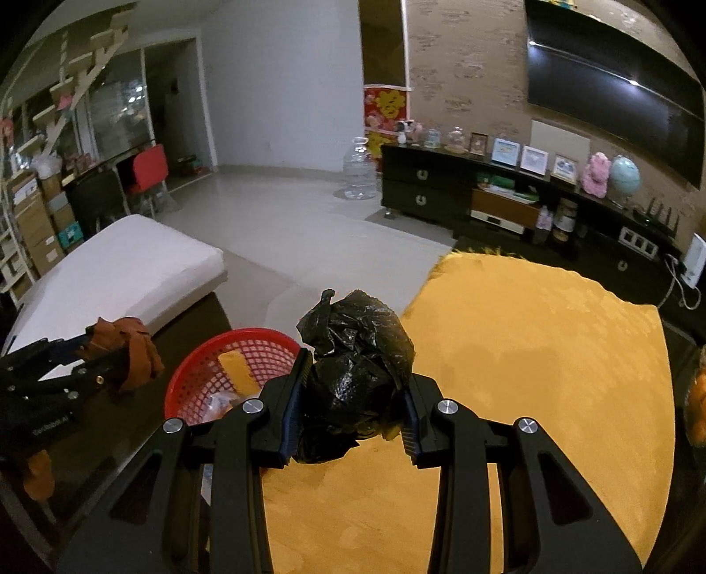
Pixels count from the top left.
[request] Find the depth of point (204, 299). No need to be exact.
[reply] about 57 cm
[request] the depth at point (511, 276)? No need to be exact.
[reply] about 46 cm
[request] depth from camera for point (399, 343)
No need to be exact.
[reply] about 10 cm
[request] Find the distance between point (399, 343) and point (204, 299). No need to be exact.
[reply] about 59 cm
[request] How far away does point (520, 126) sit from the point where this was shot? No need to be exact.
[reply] about 111 cm
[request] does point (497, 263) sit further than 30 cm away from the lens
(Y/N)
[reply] Y
